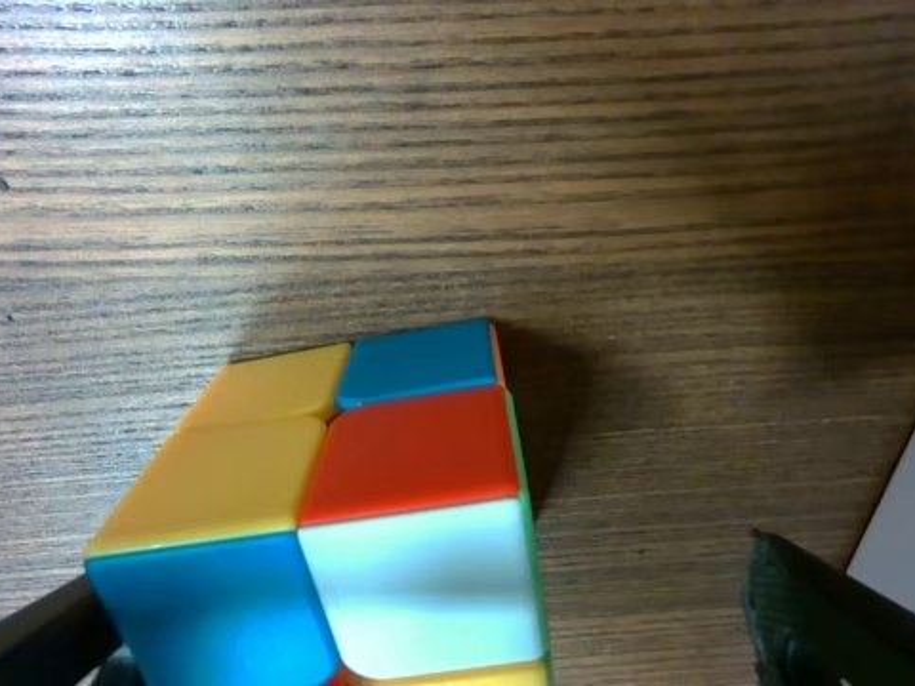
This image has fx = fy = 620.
(1) Does the end effector need a leftward or rightward shift to align with the multicoloured cube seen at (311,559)?
Solution: left
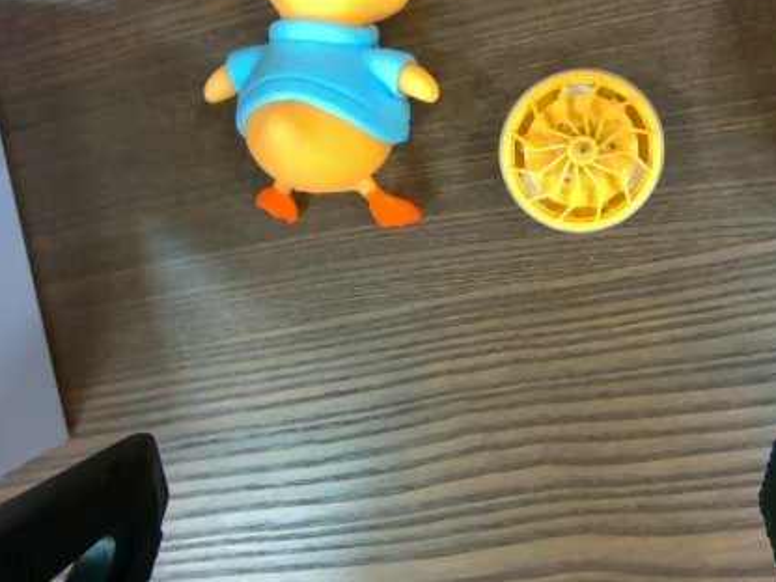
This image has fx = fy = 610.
(2) Does the end effector need a leftward or rightward shift to align with the duck?
Solution: left
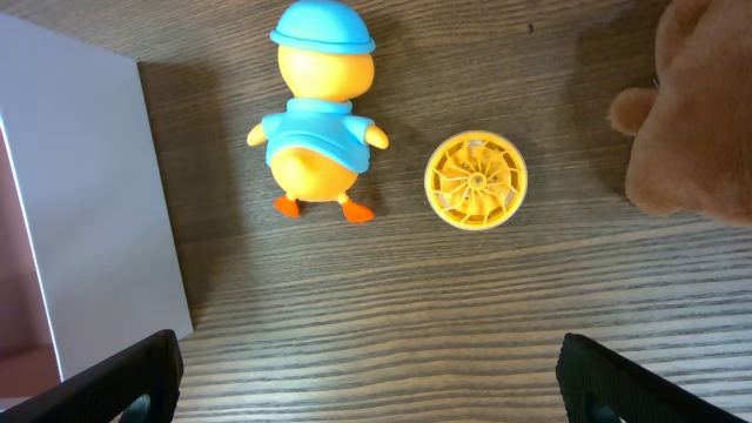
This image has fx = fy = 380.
(3) Does the end effector need a leftward or rightward shift to align with the brown plush toy?
Solution: right
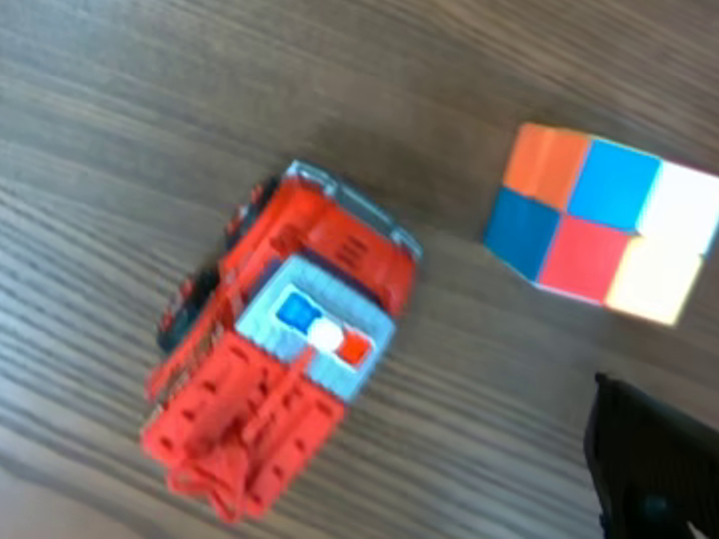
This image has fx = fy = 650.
(4) Does the end effector need a leftward or rightward shift to align with the multicoloured cube?
Solution: right
